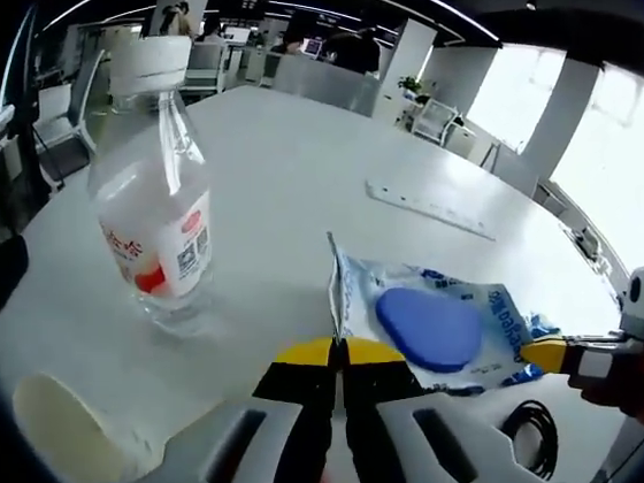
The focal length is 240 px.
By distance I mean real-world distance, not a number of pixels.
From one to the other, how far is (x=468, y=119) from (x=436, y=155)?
370.8cm

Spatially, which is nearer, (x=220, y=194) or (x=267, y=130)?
(x=220, y=194)

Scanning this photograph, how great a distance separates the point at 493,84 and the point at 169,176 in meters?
4.59

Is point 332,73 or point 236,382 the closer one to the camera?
point 236,382

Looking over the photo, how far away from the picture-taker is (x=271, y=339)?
0.17 m

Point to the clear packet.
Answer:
(441, 323)

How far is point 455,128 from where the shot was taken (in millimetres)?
2609

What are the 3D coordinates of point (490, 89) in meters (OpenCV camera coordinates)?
(2.752, -2.522, 2.699)

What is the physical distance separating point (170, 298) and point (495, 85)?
4.58m

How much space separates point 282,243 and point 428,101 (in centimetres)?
316.4

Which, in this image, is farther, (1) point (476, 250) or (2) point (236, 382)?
(1) point (476, 250)

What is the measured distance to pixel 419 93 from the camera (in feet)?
9.31

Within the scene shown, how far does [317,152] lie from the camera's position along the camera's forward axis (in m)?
0.42

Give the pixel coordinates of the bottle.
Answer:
[152,193]

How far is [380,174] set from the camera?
1.420ft

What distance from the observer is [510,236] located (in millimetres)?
435

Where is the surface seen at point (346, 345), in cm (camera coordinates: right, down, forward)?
(1.1, 4.8, 10.3)

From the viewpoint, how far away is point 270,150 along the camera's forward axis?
383mm

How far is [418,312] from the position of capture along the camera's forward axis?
6.40 inches
